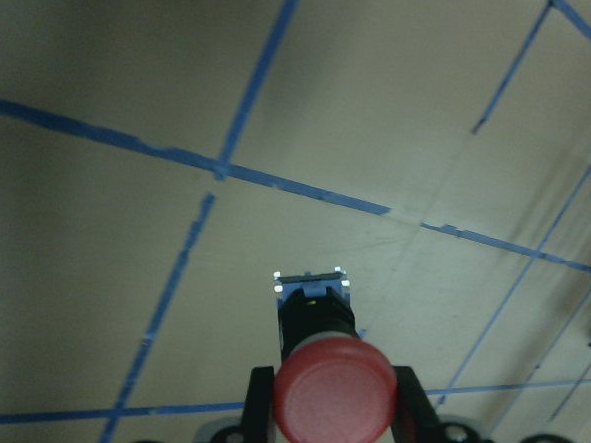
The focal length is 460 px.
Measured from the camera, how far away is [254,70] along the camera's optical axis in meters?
0.319

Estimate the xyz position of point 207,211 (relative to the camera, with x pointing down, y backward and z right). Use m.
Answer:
(-0.008, -0.351, -0.067)

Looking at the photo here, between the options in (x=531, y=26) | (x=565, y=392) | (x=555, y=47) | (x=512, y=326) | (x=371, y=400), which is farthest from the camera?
(x=565, y=392)

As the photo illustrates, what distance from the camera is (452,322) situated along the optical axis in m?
0.600

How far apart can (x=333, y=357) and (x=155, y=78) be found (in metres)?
0.228

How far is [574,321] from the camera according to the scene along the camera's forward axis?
2.602 feet

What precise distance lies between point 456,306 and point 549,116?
0.810 ft

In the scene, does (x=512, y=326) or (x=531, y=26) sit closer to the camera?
(x=531, y=26)

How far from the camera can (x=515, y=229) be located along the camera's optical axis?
1.874ft

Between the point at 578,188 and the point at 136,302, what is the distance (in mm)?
556

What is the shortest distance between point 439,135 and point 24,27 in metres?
0.336

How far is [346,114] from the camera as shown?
372 millimetres

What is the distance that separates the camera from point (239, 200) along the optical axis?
36.1 centimetres

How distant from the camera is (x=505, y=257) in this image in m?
0.589

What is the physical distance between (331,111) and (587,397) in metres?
1.036

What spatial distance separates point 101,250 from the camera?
1.063 ft

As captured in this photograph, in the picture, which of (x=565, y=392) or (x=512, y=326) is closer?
(x=512, y=326)

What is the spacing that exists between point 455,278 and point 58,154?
448 millimetres

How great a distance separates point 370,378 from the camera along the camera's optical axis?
13.2 centimetres

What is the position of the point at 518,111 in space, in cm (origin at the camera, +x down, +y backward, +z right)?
(-11.2, -47.3, 22.7)

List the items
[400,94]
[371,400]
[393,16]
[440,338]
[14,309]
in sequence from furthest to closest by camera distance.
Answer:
[440,338]
[400,94]
[393,16]
[14,309]
[371,400]

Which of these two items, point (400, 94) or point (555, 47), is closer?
point (400, 94)

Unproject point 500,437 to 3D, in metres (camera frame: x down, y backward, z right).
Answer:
(0.412, -0.873, 0.391)
